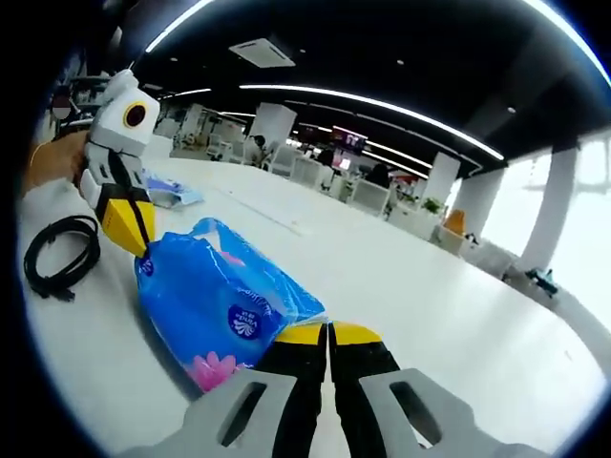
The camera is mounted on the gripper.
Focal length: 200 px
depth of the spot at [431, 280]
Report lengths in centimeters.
39.9 cm
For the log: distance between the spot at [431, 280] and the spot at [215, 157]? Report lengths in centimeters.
481.2 cm
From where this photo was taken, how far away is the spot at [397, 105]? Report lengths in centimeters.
341.0 cm
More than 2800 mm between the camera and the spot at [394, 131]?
Yes
